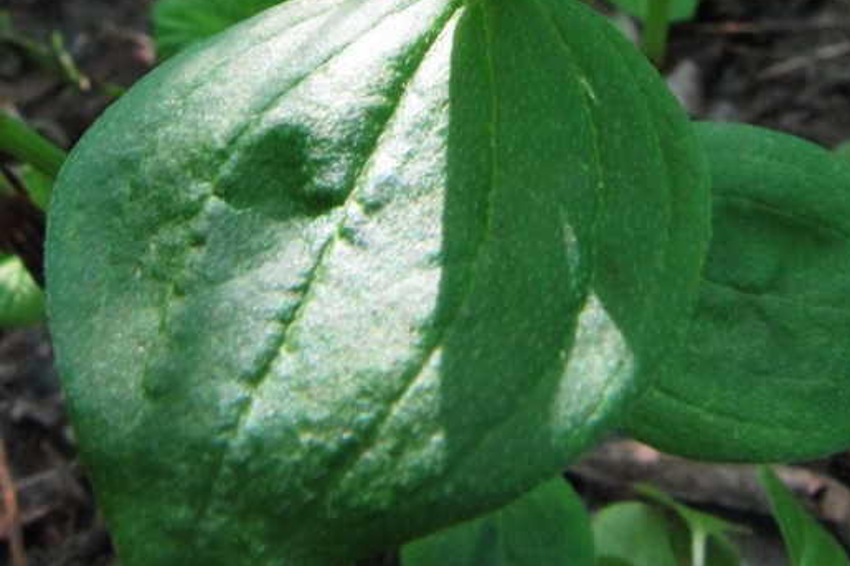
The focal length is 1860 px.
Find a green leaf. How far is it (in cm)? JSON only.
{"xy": [360, 276], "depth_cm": 9.1}
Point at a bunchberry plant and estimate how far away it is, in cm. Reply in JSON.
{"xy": [453, 89], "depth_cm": 9.6}
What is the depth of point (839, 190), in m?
0.111
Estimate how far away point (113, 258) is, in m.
0.095
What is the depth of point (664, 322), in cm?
9.0
